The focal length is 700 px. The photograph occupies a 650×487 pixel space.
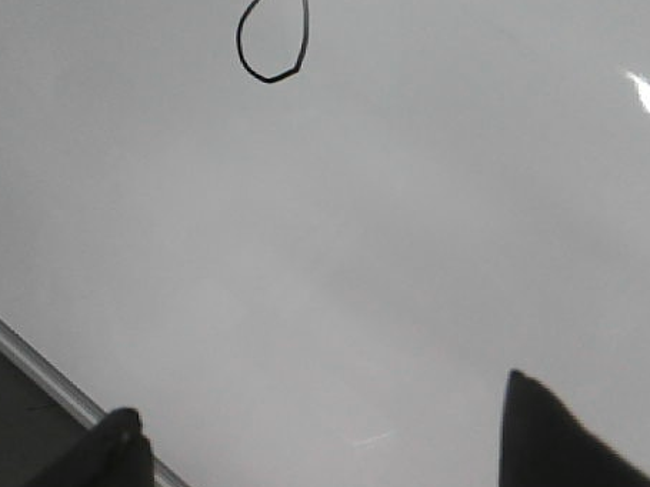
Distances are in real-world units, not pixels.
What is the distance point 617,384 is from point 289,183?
0.18 metres

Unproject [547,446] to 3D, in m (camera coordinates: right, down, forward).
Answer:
(0.030, 0.028, 0.096)

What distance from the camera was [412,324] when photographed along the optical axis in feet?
1.11

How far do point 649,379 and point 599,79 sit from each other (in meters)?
0.13

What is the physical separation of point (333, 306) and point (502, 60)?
0.459ft

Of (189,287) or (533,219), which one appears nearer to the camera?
(533,219)

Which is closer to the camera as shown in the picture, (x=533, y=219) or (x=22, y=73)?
(x=533, y=219)

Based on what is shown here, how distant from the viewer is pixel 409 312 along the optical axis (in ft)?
1.11

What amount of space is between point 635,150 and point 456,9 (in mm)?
96

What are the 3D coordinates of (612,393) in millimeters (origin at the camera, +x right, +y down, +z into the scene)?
(125, 65, 308)

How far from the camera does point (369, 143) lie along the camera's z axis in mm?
334

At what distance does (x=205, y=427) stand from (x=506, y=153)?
0.737 feet

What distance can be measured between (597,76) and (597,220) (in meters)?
0.06

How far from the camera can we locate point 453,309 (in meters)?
0.33

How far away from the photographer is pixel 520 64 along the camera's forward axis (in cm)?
30.3

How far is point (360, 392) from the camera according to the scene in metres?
0.36

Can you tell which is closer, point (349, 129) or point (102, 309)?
point (349, 129)

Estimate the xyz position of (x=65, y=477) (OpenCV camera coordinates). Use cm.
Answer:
(-3.3, 2.9, 8.8)

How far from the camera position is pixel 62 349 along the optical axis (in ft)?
1.42

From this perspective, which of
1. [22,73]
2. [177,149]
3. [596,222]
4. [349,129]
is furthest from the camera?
[22,73]

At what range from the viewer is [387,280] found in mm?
341

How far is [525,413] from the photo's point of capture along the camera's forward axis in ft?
0.35

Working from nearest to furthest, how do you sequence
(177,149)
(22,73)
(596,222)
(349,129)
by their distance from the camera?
1. (596,222)
2. (349,129)
3. (177,149)
4. (22,73)
